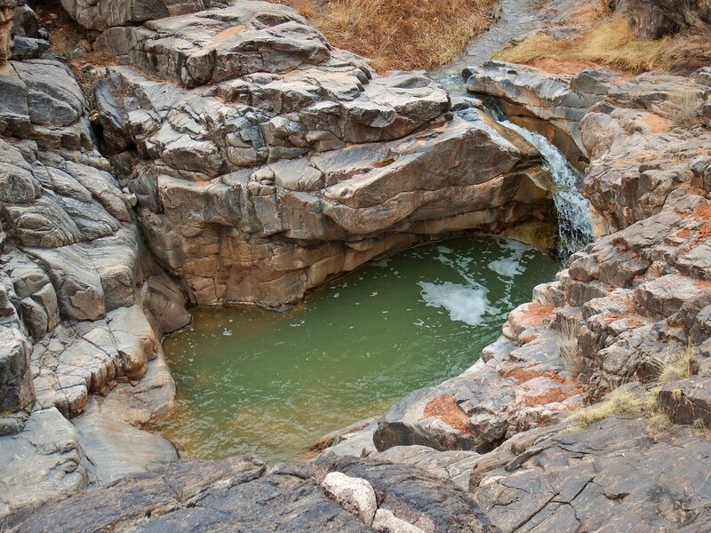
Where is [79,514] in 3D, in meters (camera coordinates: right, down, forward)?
(-1.74, 1.56, 4.24)

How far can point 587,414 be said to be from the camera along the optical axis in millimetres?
6258

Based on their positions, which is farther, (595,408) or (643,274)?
(643,274)

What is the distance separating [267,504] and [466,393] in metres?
5.40

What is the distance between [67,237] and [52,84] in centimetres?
469

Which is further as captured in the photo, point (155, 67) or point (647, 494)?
point (155, 67)

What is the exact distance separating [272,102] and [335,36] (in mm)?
8016

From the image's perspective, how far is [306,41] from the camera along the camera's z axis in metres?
17.1

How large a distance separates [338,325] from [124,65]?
32.4 ft

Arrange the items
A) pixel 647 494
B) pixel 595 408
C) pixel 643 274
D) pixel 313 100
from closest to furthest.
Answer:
pixel 647 494 → pixel 595 408 → pixel 643 274 → pixel 313 100

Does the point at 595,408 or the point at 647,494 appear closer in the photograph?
the point at 647,494

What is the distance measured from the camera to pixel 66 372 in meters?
11.6

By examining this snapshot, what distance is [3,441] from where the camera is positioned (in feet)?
32.3

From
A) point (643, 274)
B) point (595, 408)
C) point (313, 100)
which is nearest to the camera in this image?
point (595, 408)

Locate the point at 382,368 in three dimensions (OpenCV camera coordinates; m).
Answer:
(0.55, 2.07, 13.70)

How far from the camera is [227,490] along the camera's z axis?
443 cm

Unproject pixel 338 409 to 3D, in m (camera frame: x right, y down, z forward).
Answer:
(-0.32, 2.67, 12.63)

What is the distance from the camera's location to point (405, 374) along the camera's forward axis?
1340 centimetres

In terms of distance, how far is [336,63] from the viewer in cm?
1712

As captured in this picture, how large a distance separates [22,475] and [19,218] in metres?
5.44

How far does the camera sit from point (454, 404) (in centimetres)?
921

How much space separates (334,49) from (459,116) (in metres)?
4.33

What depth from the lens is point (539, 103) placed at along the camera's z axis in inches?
696
